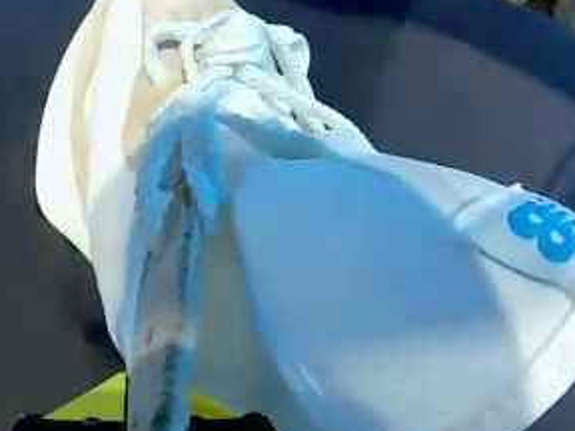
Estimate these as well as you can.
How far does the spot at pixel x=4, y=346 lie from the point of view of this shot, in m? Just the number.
0.234
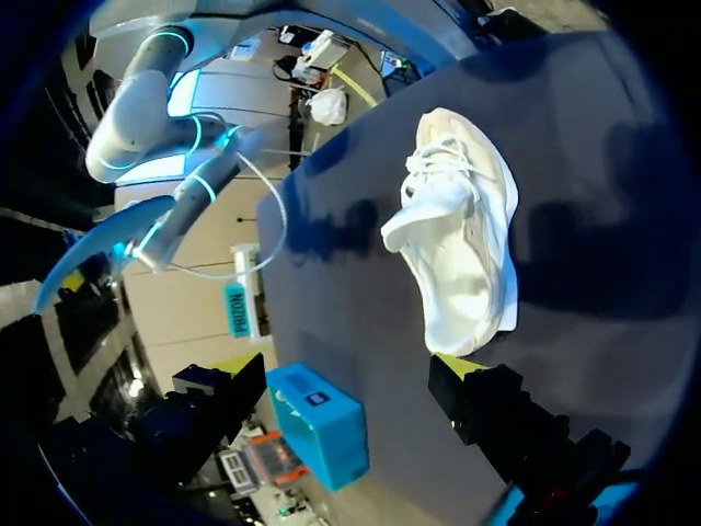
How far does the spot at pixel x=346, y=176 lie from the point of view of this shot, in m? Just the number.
0.458
